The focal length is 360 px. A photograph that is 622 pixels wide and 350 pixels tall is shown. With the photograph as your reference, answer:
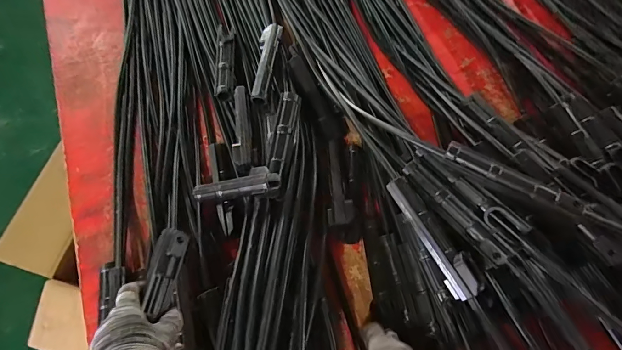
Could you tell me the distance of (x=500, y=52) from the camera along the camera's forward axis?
614 millimetres

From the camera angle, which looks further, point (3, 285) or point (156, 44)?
point (3, 285)

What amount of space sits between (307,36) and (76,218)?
0.48 metres

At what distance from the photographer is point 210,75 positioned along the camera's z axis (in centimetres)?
63.6

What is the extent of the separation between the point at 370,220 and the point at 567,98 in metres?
0.36

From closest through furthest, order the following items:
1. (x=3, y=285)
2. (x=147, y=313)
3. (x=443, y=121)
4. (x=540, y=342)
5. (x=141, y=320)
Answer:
1. (x=141, y=320)
2. (x=147, y=313)
3. (x=540, y=342)
4. (x=443, y=121)
5. (x=3, y=285)

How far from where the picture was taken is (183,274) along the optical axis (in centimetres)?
47.5

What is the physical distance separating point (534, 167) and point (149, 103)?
590mm

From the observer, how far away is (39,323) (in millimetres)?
845

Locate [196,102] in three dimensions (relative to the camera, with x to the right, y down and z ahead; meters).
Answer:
(-0.199, -0.126, 0.626)

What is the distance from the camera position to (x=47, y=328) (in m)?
0.86

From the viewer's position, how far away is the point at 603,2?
2.148ft

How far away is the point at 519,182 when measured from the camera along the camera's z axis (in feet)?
1.35

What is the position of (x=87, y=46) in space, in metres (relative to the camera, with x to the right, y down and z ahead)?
(-0.420, -0.243, 0.675)

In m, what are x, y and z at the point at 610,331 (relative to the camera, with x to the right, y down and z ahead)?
(0.329, 0.172, 0.394)

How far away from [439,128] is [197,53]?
1.463 feet

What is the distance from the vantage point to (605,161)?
1.611ft

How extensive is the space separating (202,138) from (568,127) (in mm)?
563

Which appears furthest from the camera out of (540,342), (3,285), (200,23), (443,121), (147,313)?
(3,285)

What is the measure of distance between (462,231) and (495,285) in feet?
0.30

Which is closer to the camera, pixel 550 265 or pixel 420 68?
pixel 550 265

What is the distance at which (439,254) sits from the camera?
0.40 meters

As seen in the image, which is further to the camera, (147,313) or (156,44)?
(156,44)
